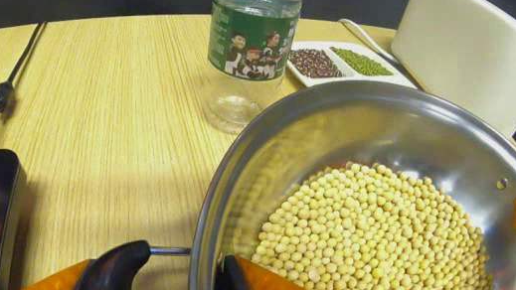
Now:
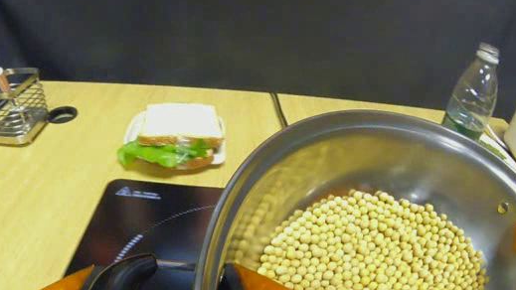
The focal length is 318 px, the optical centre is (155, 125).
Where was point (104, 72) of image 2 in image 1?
out of view
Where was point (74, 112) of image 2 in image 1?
out of view
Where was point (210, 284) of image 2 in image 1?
on the gripper
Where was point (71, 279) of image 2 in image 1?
on the gripper
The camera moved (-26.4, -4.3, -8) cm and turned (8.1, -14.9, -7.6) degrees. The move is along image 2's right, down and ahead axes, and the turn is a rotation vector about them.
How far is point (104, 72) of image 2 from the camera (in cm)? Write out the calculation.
In image 1: out of view, so can't triangulate
Depth ~ 74.2 cm
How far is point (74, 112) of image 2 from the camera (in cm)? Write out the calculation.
In image 1: out of view, so can't triangulate
Depth ~ 59.0 cm
